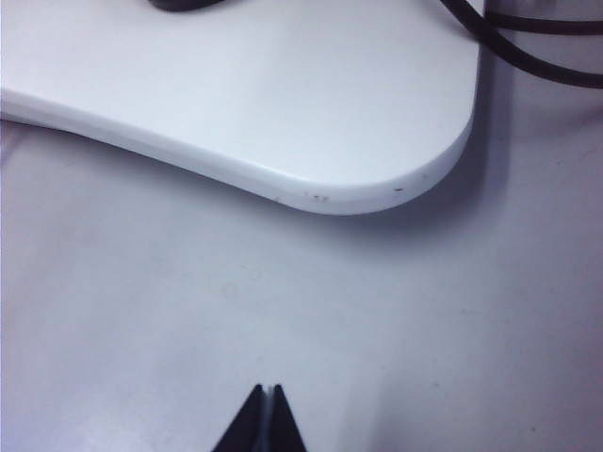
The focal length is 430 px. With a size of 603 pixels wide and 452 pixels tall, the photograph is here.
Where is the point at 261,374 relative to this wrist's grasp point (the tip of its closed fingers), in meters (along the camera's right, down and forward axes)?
(-0.008, 0.020, 0.068)

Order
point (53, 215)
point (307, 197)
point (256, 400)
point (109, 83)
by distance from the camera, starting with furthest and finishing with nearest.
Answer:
point (53, 215)
point (109, 83)
point (307, 197)
point (256, 400)

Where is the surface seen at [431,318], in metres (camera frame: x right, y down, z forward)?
(0.050, 0.038, 0.172)

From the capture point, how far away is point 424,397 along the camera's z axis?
0.16m

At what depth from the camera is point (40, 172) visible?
0.22 m

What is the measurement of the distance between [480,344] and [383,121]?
0.305 ft

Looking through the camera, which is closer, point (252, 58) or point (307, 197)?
point (307, 197)

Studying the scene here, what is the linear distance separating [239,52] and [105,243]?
0.10 m

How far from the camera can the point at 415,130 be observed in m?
0.15

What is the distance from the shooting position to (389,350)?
0.547 feet

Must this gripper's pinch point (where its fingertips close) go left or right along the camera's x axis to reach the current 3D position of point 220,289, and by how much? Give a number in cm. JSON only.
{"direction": "left", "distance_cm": 2.8}

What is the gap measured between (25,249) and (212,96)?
11.3 cm

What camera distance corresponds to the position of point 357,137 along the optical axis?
14.9 centimetres

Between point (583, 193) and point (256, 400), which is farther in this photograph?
point (583, 193)

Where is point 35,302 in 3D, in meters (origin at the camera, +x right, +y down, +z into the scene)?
(-0.115, 0.033, 0.182)

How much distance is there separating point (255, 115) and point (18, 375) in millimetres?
136

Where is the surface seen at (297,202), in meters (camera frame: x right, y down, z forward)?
(-0.003, -0.007, 0.148)

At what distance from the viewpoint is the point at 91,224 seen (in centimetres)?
20.0

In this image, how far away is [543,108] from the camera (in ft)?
0.74

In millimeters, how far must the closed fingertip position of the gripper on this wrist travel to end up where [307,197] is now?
67

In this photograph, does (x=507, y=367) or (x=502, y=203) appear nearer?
(x=507, y=367)

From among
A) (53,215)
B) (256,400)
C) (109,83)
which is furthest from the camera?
(53,215)

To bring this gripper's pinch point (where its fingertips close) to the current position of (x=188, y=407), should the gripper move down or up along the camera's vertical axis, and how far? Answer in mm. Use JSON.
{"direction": "down", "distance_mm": 30}

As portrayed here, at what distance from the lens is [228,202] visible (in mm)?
204

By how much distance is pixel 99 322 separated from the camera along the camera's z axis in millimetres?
176

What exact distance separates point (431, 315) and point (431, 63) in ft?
0.32

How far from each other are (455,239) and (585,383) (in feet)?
0.23
